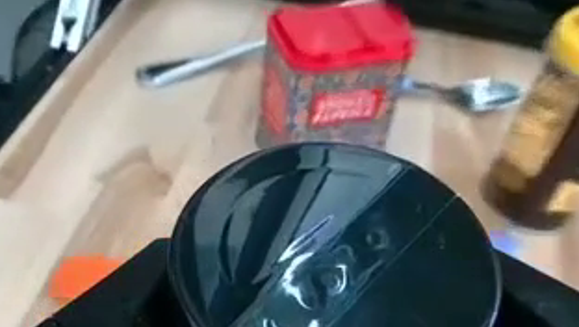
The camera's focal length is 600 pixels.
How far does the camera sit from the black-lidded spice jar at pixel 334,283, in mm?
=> About 81mm
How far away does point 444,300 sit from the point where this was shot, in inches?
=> About 3.2in
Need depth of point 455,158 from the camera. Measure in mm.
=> About 355mm
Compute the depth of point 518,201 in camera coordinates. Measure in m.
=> About 0.314m
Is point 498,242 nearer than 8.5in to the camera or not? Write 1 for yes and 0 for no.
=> 0
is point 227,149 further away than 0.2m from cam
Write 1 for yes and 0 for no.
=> 1
